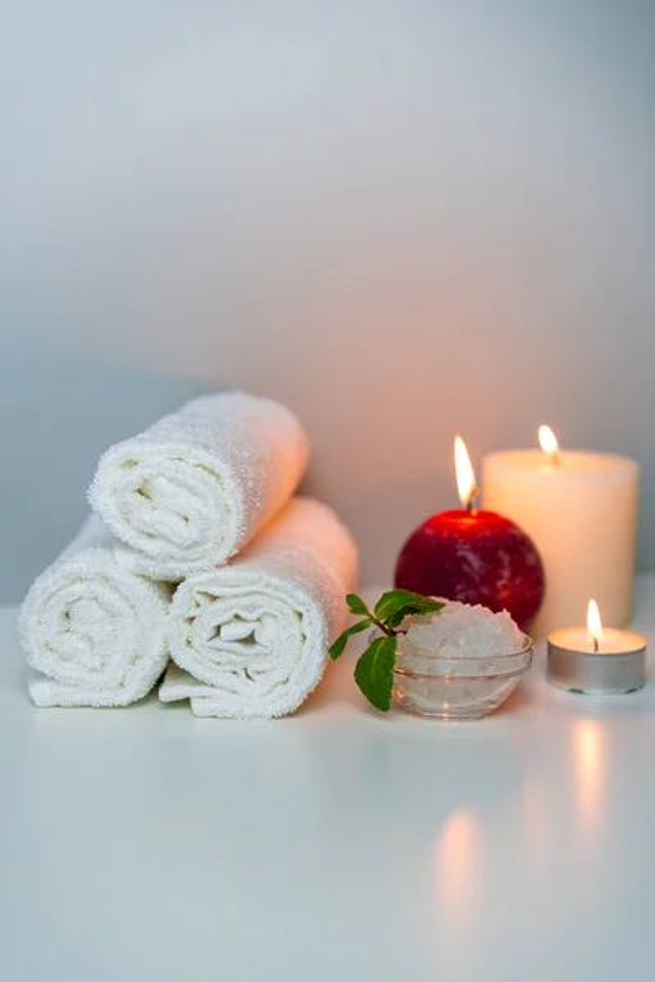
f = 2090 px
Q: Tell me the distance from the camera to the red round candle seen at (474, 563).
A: 84.9 cm
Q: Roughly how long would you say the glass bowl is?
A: 5.2 cm
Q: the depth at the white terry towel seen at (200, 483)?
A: 79.3 cm
